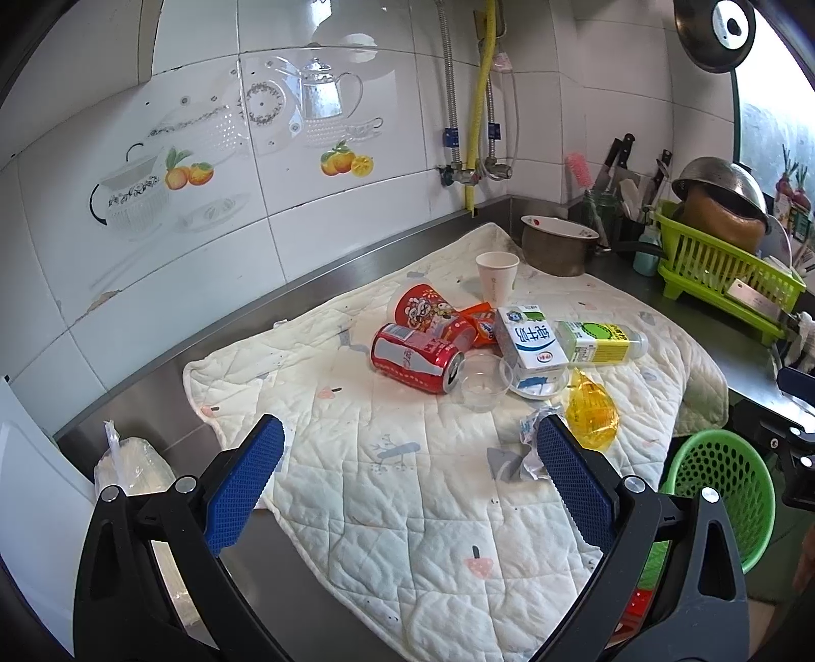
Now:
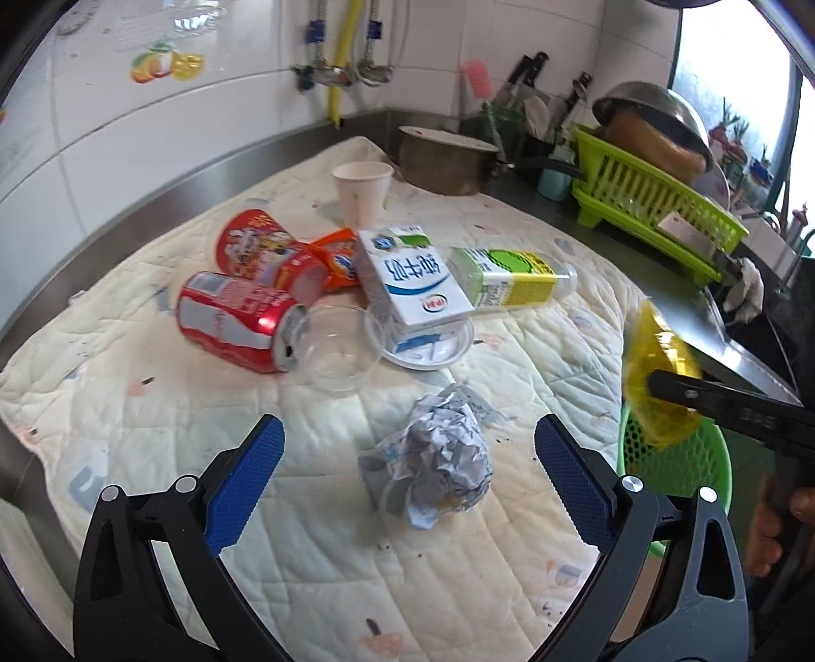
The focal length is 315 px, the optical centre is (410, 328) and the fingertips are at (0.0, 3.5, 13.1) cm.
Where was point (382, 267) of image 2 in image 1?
[513, 332]
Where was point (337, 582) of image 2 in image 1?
[460, 520]
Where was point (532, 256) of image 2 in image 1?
[614, 327]
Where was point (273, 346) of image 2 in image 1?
[443, 375]
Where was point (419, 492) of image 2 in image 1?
[522, 472]
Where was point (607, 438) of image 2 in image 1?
[654, 457]
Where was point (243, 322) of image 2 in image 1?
[426, 358]
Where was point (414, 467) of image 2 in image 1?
[521, 457]
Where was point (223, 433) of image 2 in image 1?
[398, 427]
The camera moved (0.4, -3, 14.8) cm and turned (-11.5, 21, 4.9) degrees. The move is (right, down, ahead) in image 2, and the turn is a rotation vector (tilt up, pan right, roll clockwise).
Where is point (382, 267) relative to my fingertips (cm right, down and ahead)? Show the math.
Match in image 1: (513, 332)
Lens distortion: too large to triangulate
Depth ≈ 25.0 cm
Right of the camera ≈ -2.3 cm
Down from the camera ≈ -5.0 cm
From the fingertips = (right, down, depth) - fingertips = (-2.3, -5.0, 25.0) - (0.0, 3.5, 13.1) = (-2.3, -8.5, 11.9) cm
Between the fingers? no
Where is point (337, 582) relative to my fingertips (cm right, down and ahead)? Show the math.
Match in image 1: (460, 520)
Lens distortion: too large to triangulate
Depth ≈ 14.3 cm
Right of the camera ≈ -4.5 cm
Down from the camera ≈ 15.6 cm
From the fingertips = (right, down, depth) - fingertips = (-4.5, 15.6, 14.3) - (0.0, 3.5, 13.1) = (-4.5, 12.1, 1.2) cm
Between the fingers? no
